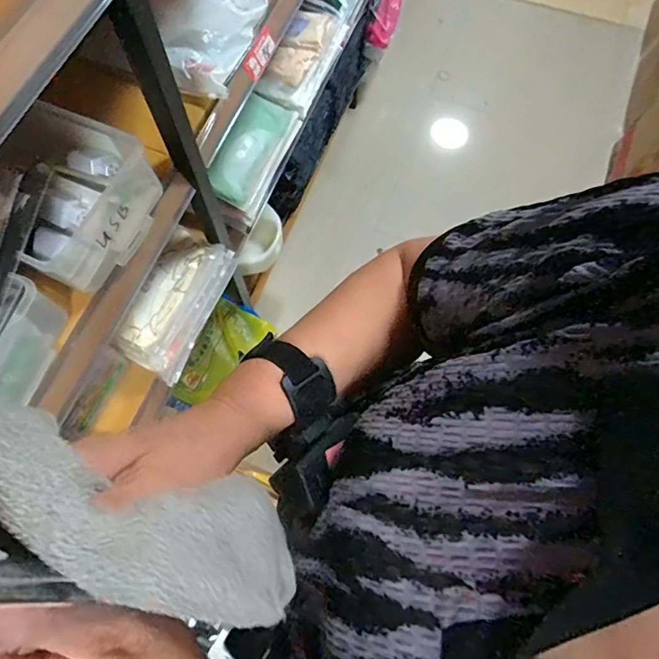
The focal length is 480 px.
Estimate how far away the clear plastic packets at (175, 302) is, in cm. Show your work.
Edges: (205, 242), (141, 366)
Actual size ≈ 26.4 cm
Apparent size = sqrt((205 - 141)^2 + (366 - 242)^2) = 140 px
Depth = focal length * actual size / apparent size = 480 * 26.4 / 140 = 90.5 cm
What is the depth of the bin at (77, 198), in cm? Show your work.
Edges: (106, 125), (38, 272)
Actual size ≈ 20.5 cm
Apparent size = sqrt((106 - 38)^2 + (272 - 125)^2) = 162 px
Depth = focal length * actual size / apparent size = 480 * 20.5 / 162 = 60.7 cm
